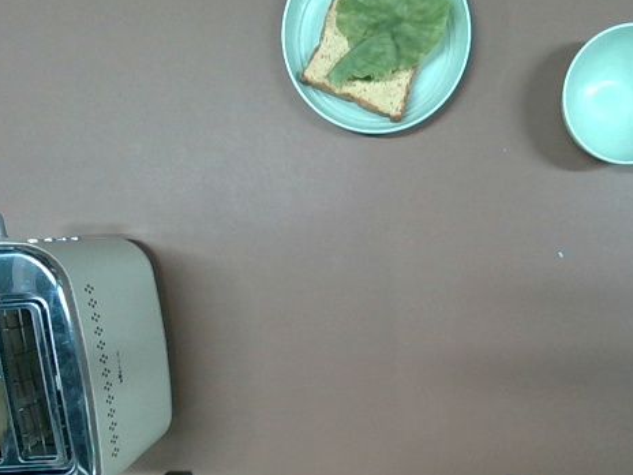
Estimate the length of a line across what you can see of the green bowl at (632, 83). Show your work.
Physical span ≈ 13.5 cm
Edges: (631, 23), (631, 163)
Apparent span = 163 − 23 = 140 px
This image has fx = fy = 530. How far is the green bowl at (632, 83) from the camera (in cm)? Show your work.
Distance from the camera = focal length × physical span / apparent span = 530 × 13.5 / 140 = 51.1 cm
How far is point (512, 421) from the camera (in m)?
0.631
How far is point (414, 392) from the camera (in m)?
0.631
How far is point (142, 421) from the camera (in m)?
0.558
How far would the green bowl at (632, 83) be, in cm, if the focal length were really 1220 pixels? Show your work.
Distance from the camera = focal length × physical span / apparent span = 1220 × 13.5 / 140 = 117.6 cm
